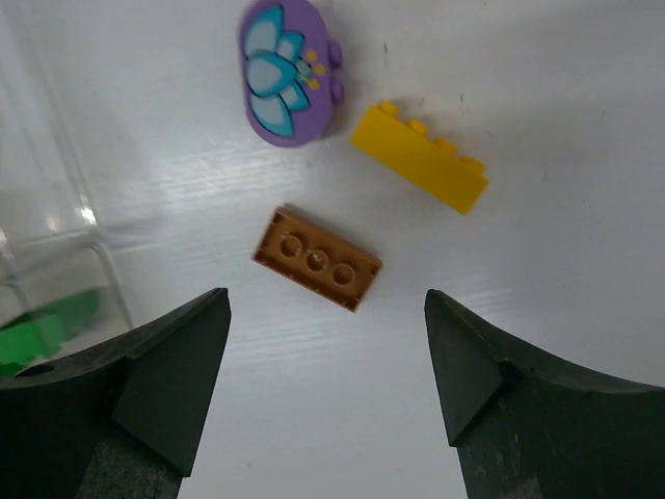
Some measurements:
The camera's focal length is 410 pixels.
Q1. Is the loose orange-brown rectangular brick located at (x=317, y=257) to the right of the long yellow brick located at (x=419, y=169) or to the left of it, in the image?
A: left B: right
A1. A

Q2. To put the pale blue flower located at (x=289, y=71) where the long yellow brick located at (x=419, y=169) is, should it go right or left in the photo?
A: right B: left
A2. A

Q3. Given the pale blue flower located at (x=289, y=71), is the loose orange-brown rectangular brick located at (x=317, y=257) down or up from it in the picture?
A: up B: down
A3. B

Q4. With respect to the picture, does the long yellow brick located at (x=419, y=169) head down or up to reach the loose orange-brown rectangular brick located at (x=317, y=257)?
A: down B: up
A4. A

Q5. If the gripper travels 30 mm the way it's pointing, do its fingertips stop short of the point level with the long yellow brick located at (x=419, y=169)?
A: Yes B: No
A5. A

